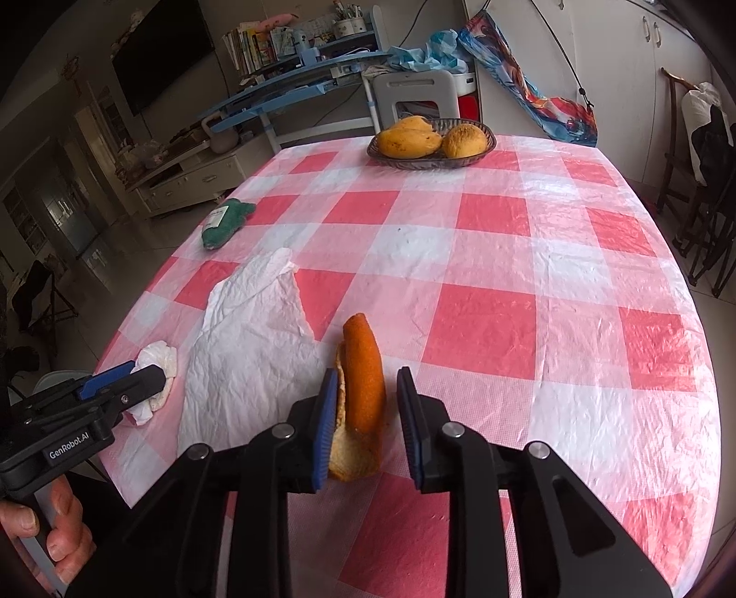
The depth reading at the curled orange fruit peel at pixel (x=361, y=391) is 4.4 in.
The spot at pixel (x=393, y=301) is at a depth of 6.3 in.
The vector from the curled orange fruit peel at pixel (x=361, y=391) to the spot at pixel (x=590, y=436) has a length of 4.1 in.
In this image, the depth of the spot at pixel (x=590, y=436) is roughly 3.3 in.
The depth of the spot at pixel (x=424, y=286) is 6.4 in.
